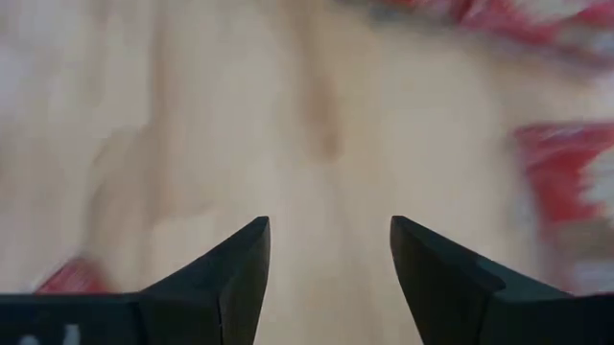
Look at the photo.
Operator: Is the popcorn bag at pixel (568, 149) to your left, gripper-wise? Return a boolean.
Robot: false
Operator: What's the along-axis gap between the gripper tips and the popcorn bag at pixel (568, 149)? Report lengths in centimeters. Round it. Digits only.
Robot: 8
